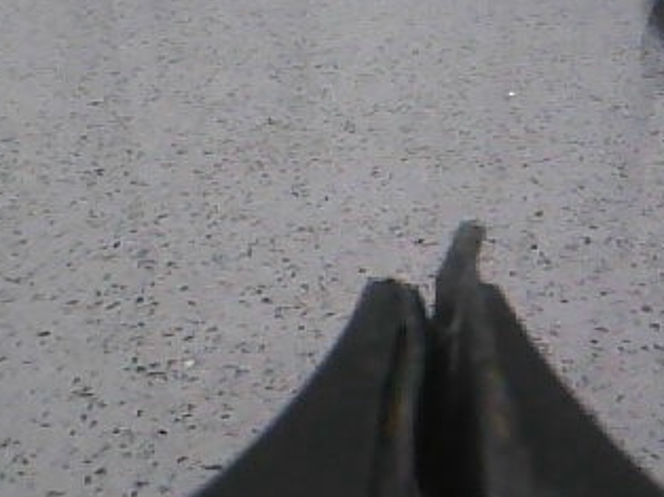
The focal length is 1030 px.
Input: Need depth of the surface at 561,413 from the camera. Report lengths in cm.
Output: 9.1
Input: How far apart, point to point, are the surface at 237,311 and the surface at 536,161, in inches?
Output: 5.0
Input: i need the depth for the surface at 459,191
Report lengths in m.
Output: 0.331
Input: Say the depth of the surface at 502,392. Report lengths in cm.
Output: 9.4
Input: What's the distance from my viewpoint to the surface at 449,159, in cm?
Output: 35.0
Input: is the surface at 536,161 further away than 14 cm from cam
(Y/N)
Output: Y
